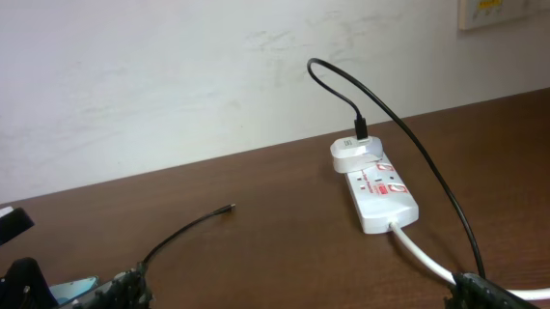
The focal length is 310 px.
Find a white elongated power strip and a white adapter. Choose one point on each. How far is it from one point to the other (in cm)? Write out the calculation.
White elongated power strip: pixel (385, 203), depth ≈ 35.4 cm
White adapter: pixel (357, 154), depth ≈ 41.7 cm
Gap across the image ≈ 6.3 cm
Depth gap = 41.7 - 35.4 = 6.3 cm
Total distance = √(gap across the image² + depth gap²) = √(6.3² + 6.3²) = 8.9 cm
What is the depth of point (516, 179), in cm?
38.3
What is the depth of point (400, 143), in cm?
52.6
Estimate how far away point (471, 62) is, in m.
0.569
